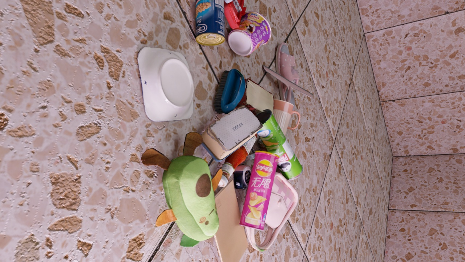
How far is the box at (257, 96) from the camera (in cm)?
101.4
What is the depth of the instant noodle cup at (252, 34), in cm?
98.8
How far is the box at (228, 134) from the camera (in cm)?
86.1
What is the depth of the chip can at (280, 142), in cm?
101.4
